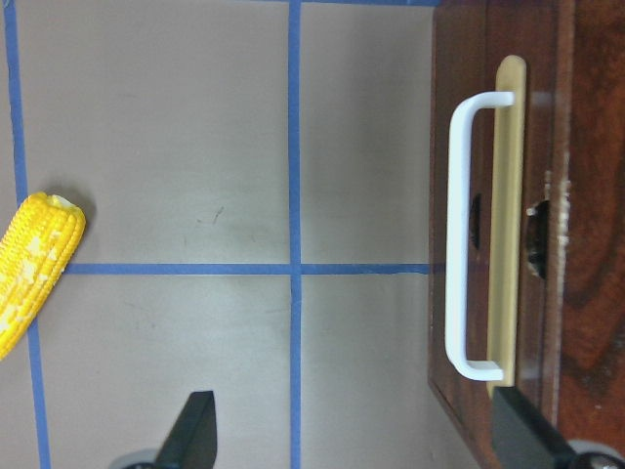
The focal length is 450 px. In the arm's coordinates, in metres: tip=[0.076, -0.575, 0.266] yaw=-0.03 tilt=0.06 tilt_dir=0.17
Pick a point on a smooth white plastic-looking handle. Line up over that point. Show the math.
Smooth white plastic-looking handle: pixel (476, 370)
Where the gripper would land: (314, 269)
Error right in the image ≈ 0.086 m
Error up in the image ≈ -0.033 m
Image right, in the arm's axes = (cos(yaw), sin(yaw)) = (cos(-0.03), sin(-0.03)) = (1.000, -0.030)
Image up, in the arm's axes = (-sin(yaw), cos(yaw)) = (0.030, 1.000)
Move = error right × image right + error up × image up = 0.086 × (1.000, -0.030) + (-0.033) × (0.030, 1.000) = (0.085, -0.036) m
Goal = tip + move = (0.076, -0.575) + (0.085, -0.036) = (0.161, -0.611) m
Length of the move = √(0.085² + (-0.036)²) = 0.092 m
Lined up already (within 0.02 m)? 0.092 ≥ 0.02, so no
